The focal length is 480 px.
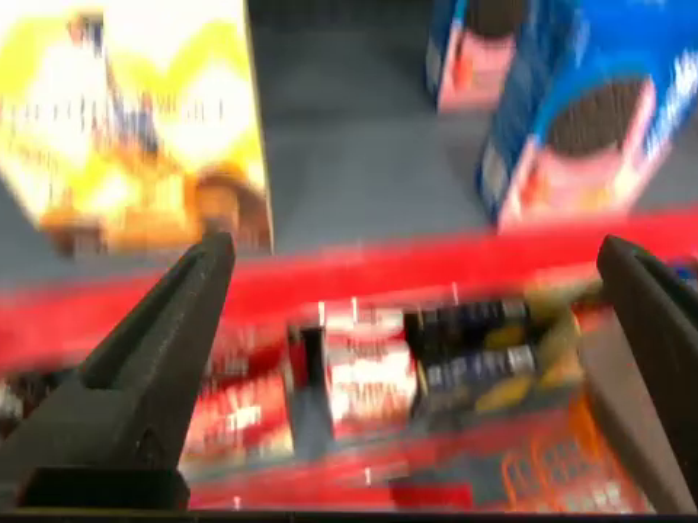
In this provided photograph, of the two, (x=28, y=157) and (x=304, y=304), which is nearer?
(x=28, y=157)

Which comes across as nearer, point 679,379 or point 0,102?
point 679,379

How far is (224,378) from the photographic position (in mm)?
600

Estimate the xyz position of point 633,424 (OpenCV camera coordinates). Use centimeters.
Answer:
(16.6, 9.5, 26.3)

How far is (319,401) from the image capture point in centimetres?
69.6

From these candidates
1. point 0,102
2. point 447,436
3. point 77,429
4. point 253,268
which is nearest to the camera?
point 77,429

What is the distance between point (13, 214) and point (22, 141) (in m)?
0.106

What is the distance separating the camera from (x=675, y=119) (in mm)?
255

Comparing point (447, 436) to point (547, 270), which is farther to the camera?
point (447, 436)

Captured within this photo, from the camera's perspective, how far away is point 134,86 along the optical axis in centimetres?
20.7

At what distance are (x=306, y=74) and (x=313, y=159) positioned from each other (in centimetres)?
12.3

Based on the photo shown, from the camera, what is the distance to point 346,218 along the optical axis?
31.1cm

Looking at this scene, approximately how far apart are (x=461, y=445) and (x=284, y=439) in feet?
0.828

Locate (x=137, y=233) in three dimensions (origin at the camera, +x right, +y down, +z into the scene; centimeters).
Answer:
(-11.7, -1.6, 27.5)

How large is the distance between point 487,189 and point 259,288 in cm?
16.1

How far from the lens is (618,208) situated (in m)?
0.310

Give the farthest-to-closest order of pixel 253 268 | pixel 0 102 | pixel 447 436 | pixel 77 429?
pixel 447 436 → pixel 253 268 → pixel 0 102 → pixel 77 429

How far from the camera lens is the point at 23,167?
231mm

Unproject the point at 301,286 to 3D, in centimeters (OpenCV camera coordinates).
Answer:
(-2.9, 1.6, 30.1)

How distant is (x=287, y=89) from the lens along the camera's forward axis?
0.415 metres

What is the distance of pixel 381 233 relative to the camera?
0.303 meters

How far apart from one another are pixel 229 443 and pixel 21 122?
0.487 metres

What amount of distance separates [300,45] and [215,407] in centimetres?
41.4
